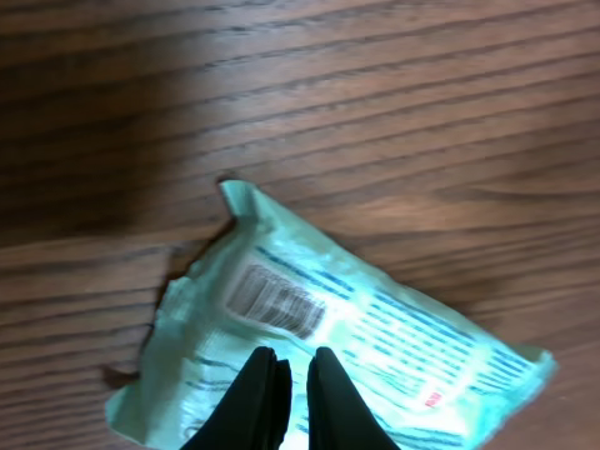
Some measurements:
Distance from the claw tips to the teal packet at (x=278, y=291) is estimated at 0.02 m.
